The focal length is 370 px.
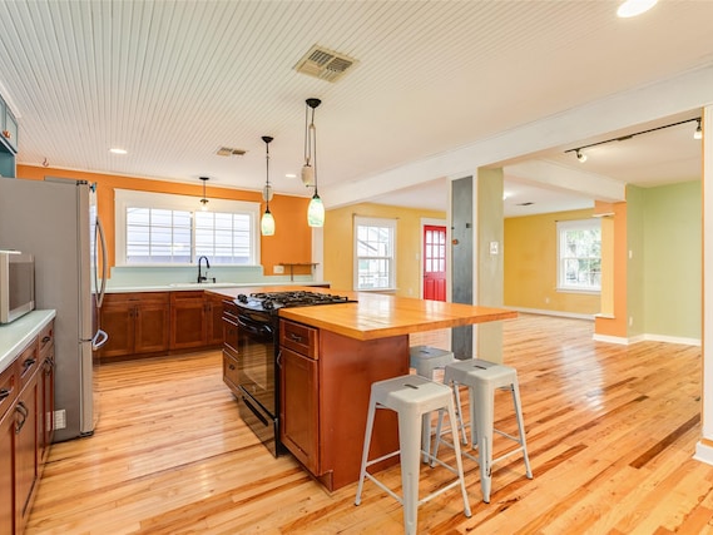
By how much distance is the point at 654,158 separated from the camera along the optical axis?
4.22 metres

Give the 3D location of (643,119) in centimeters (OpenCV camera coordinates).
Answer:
(198, -102, 259)

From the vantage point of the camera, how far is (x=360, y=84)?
259 centimetres

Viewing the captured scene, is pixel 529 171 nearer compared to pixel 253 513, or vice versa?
pixel 253 513

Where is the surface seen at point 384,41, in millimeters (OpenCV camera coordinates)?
(154, -1263, 2094)

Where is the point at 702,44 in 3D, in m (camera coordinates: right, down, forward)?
(1.95, -1.26, 2.11)

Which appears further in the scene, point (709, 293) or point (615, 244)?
point (615, 244)

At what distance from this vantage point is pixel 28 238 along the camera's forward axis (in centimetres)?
234

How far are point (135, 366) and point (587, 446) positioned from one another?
4.49 m

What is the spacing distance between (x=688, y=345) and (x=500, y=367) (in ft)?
16.9

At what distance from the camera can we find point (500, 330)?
388 cm

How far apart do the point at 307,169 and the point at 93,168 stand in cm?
367

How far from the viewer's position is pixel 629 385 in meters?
3.64

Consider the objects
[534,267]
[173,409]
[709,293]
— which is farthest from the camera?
[534,267]

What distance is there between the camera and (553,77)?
8.13 feet

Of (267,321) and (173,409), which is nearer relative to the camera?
(267,321)

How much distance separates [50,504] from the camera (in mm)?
1839

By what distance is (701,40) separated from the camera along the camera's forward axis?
6.82 ft

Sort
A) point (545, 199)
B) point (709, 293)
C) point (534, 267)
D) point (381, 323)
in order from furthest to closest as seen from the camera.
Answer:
1. point (534, 267)
2. point (545, 199)
3. point (709, 293)
4. point (381, 323)

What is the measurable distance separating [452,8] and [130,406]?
11.8 ft

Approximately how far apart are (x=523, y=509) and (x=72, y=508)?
218cm

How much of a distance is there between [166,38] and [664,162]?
17.1 feet

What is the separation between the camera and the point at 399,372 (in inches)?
85.5
